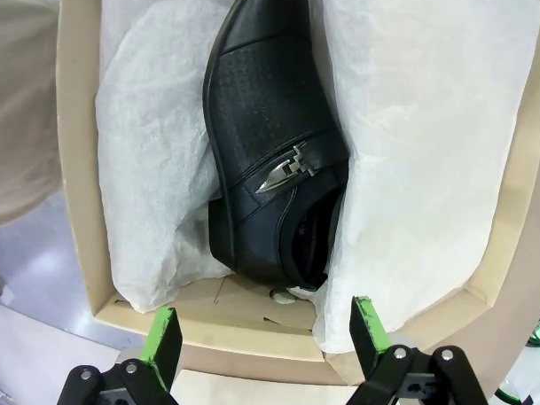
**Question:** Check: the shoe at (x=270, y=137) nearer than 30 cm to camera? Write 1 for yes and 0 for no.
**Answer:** 1

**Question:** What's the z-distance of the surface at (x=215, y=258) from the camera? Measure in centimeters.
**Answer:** ~29.9 cm

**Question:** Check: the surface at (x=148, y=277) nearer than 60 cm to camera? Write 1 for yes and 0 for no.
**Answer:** 1

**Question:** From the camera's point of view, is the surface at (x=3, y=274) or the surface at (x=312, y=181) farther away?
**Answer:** the surface at (x=3, y=274)

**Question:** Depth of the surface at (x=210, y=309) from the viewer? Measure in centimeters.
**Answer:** ~29.1 cm

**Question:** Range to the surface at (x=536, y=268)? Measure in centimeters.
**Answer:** ~31.6 cm

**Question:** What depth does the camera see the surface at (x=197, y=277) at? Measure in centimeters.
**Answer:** ~32.3 cm

